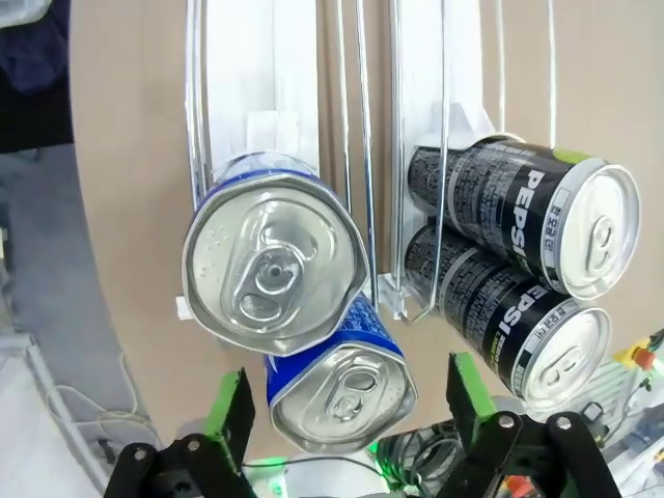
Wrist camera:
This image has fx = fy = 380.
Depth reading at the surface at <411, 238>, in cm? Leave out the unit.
25.5
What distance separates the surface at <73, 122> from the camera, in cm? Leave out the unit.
19.1
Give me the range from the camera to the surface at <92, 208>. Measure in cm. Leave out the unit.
21.2
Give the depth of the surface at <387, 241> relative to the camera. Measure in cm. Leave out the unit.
25.9
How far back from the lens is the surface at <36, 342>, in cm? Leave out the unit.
109.6
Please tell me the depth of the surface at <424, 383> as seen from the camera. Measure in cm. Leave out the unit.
32.2
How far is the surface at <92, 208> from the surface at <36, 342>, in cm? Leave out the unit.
136.1
